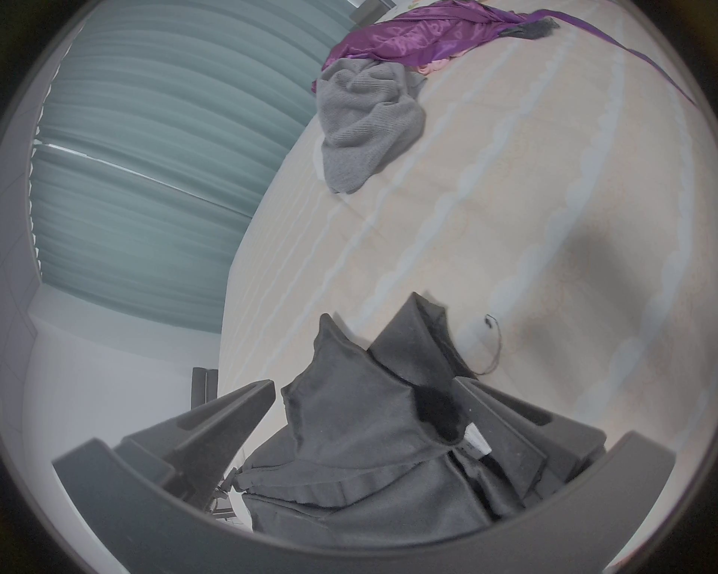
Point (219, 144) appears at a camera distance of 88.0 cm.
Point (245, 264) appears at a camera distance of 75.0 cm.
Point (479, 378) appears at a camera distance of 9.7 cm.
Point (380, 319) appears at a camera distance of 16.3 cm.
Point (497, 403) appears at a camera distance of 5.7 cm.
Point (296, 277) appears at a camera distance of 30.8 cm.
